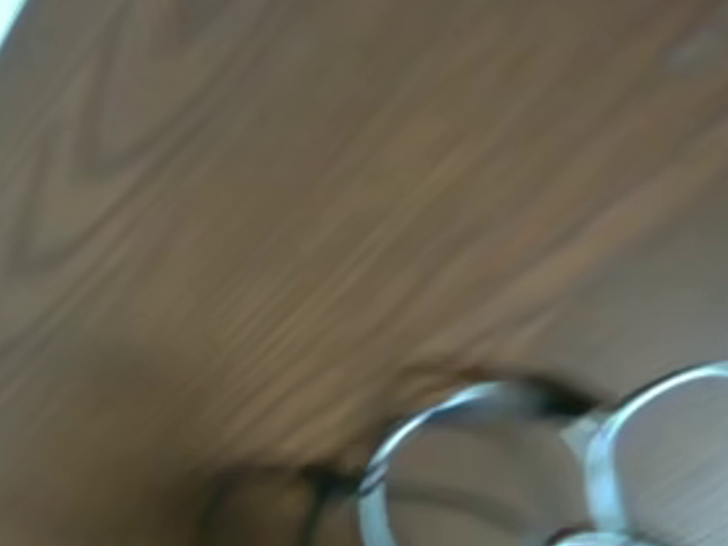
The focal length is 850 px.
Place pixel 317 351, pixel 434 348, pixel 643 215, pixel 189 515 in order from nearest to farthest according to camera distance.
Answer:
1. pixel 643 215
2. pixel 434 348
3. pixel 317 351
4. pixel 189 515

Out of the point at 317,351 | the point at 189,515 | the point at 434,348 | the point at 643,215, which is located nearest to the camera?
the point at 643,215

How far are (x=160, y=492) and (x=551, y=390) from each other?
252mm

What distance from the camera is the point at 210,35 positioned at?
0.46 metres

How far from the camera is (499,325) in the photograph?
402 mm

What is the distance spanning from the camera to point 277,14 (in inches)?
17.20

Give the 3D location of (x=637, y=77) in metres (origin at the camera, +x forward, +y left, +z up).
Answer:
(0.366, -0.113, 0.081)

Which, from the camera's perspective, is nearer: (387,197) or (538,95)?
(538,95)

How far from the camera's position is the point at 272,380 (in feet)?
1.51

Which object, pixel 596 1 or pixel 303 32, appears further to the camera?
pixel 303 32

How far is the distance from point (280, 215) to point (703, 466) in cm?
23.4

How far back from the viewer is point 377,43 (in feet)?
1.36

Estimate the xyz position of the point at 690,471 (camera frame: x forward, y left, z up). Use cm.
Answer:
(37.2, -14.0, -8.6)

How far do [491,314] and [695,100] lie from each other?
125mm

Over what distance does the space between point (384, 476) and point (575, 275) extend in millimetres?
143

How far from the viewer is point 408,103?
411mm

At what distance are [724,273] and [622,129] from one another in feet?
0.24

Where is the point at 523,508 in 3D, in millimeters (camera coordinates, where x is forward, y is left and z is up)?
(406, -75, -113)

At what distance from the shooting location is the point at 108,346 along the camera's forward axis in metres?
0.51

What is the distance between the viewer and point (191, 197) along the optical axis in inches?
18.62

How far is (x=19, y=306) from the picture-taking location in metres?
0.54

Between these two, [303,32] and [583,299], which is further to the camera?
[303,32]

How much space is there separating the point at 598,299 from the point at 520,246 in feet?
0.14
